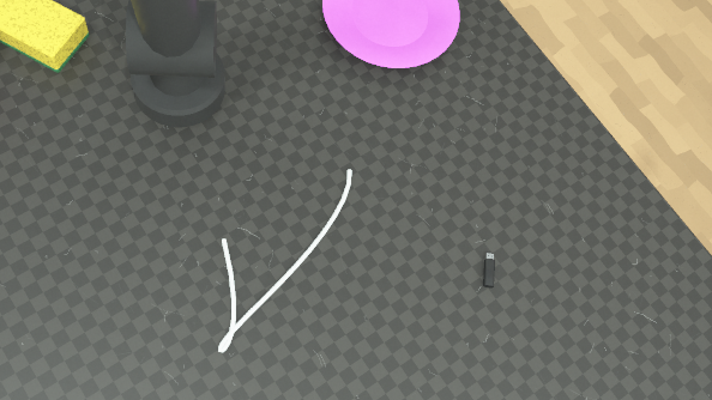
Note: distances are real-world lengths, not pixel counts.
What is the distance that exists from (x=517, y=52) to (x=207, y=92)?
1.211ft

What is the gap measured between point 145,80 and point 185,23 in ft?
0.547

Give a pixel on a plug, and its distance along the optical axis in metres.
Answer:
(489, 271), 0.875 metres

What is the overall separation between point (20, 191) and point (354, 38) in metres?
0.392

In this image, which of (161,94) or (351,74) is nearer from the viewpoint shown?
(161,94)

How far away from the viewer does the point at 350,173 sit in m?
0.900

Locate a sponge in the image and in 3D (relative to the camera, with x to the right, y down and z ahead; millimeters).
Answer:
(35, 26), at (-336, -181, 882)

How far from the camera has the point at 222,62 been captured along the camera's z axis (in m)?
0.899

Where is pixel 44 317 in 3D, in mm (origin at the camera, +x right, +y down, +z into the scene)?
(-296, 112, 808)

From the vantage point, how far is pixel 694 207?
6.614ft

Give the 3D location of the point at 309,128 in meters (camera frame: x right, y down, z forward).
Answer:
(-0.050, -0.078, 0.919)

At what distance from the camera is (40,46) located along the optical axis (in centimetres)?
87.5

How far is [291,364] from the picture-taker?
32.33 inches

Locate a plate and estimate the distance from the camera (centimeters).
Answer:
(391, 8), 98.6 centimeters

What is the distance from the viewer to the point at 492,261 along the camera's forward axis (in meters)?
0.879

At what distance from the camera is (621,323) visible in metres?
0.881

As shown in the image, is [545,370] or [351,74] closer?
[545,370]

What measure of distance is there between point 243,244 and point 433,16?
35.7cm

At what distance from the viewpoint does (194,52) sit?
0.794 m
